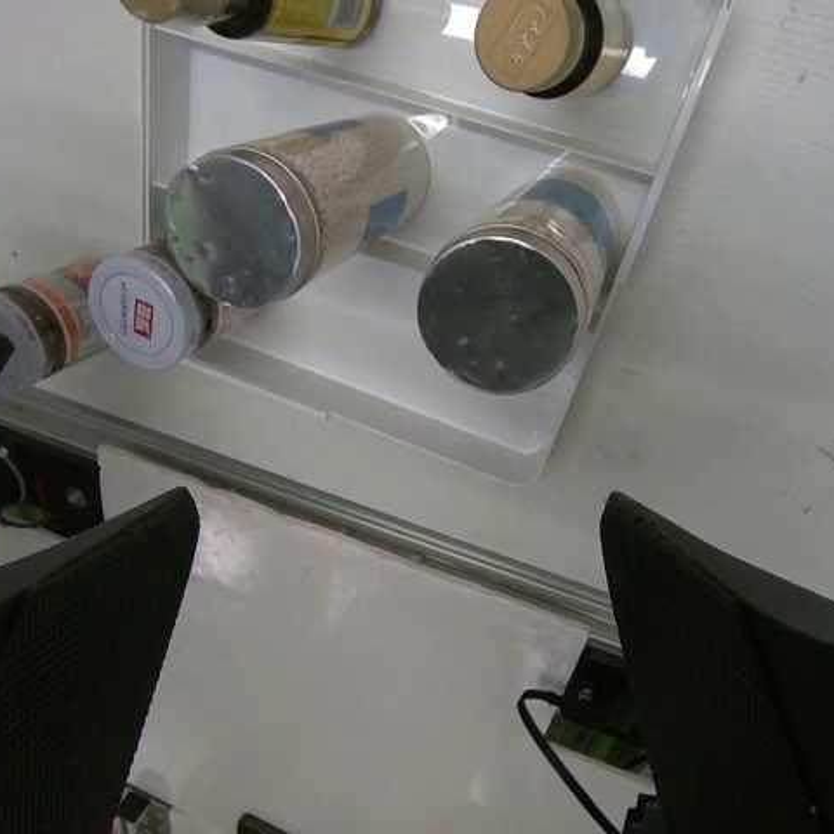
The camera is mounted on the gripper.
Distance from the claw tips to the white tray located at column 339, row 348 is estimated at 29.5 centimeters.
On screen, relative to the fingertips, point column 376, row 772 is lower.
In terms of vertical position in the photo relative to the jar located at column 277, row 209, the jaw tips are further down.
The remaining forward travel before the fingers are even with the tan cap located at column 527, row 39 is 12.2 centimeters.
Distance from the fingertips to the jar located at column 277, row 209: 13.6 centimeters.
